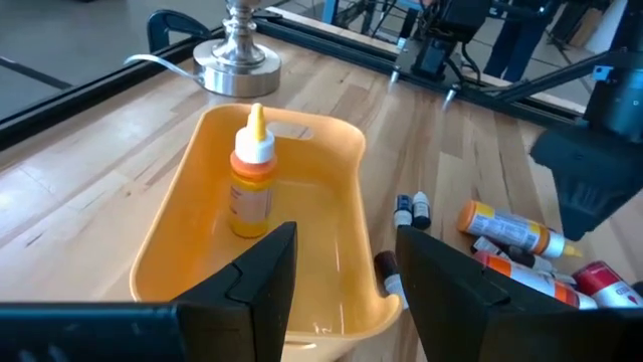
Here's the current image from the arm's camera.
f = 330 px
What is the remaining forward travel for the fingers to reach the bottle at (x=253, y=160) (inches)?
~4.9 inches.
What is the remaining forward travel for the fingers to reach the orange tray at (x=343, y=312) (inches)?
~4.1 inches.
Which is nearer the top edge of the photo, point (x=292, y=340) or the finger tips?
The finger tips.
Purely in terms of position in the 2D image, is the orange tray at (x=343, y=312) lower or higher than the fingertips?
Lower.
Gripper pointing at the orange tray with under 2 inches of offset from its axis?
No.
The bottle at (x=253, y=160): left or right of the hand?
Left.
